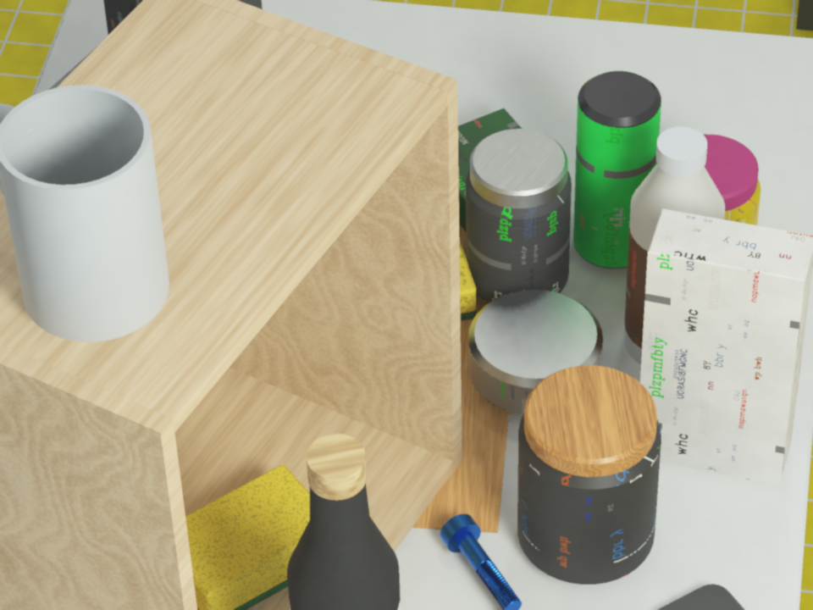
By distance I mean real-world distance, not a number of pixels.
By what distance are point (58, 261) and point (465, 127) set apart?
60.5cm

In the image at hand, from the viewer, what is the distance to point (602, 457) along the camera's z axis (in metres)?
1.51

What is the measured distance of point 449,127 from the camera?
144.7cm

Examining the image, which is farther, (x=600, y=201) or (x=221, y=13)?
(x=600, y=201)

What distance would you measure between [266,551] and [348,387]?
0.14 metres

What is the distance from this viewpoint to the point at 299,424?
166.7 centimetres

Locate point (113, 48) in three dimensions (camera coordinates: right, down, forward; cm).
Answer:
(-15.9, -14.0, 145.9)

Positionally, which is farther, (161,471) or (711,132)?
(711,132)

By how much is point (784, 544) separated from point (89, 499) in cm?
47.4

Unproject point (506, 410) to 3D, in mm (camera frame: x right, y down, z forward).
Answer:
(63, 66, 1679)

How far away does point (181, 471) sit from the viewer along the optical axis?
5.390 feet

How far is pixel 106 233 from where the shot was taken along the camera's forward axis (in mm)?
1257

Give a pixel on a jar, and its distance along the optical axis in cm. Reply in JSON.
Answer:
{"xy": [518, 213], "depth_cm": 168.1}

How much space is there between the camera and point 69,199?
1237mm

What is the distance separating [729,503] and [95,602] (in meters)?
0.43

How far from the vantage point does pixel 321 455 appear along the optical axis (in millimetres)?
1360

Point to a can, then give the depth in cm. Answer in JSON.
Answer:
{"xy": [528, 344], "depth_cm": 167.7}

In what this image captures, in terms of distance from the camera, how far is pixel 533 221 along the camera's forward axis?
168.4 centimetres

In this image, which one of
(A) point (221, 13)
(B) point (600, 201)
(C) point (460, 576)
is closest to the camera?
(A) point (221, 13)
